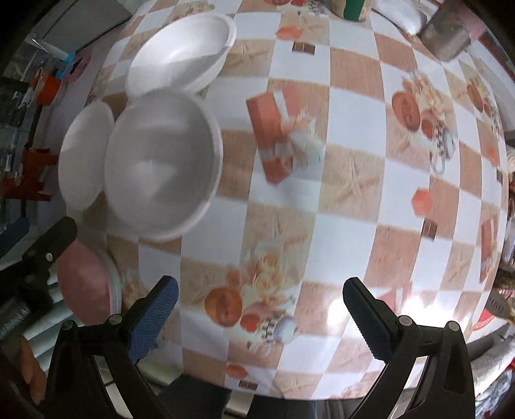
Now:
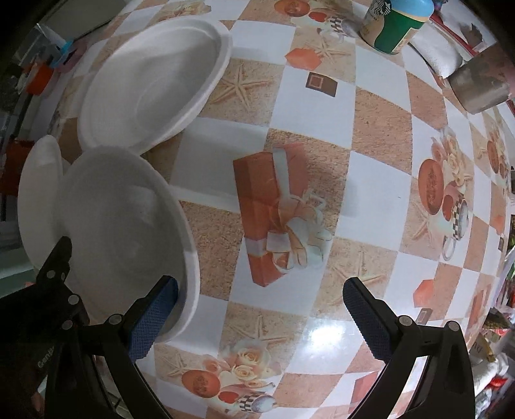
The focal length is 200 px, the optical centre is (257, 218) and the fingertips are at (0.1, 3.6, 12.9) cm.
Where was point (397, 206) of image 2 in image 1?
[376, 123]
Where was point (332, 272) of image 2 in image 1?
[330, 173]
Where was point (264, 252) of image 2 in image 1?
[273, 157]
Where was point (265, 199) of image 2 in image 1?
[270, 121]
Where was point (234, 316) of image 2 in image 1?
[253, 215]
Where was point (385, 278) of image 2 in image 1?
[378, 180]
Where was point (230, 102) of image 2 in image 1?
[240, 66]
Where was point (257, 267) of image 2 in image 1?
[269, 169]
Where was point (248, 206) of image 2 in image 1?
[259, 126]
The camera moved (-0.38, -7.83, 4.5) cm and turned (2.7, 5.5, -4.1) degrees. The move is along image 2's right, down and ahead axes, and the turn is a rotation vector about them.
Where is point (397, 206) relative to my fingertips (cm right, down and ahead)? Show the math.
Same point in image 1: (376, 123)
Lens distortion: too large to triangulate
Estimated depth ≈ 14.7 cm
Right of the camera ≈ 12.7 cm
Down from the camera ≈ -1.1 cm
From the fingertips = (right, down, depth) - fingertips = (12.7, -1.1, 14.7) - (0.1, 3.6, 12.9) = (12.6, -4.7, 1.8) cm
Between the fingers? no
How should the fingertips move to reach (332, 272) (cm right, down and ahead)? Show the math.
Same point in image 1: (330, 173)
Lens distortion: too large to triangulate
Estimated depth ≈ 15.1 cm
Right of the camera ≈ 6.1 cm
Down from the camera ≈ 4.4 cm
From the fingertips = (right, down, depth) - fingertips = (6.1, 4.4, 15.1) - (0.1, 3.6, 12.9) = (6.0, 0.8, 2.2) cm
Between the fingers? no
